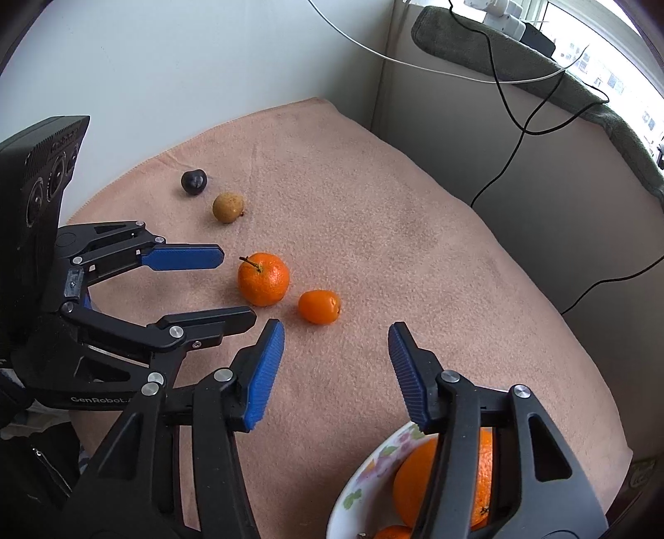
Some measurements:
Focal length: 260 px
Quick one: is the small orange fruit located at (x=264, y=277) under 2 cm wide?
no
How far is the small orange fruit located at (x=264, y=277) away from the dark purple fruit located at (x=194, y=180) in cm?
approximately 14.3 cm
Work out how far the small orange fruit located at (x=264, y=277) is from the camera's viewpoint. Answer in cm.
approximately 16.3 cm
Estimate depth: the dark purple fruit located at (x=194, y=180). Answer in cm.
approximately 22.0 cm
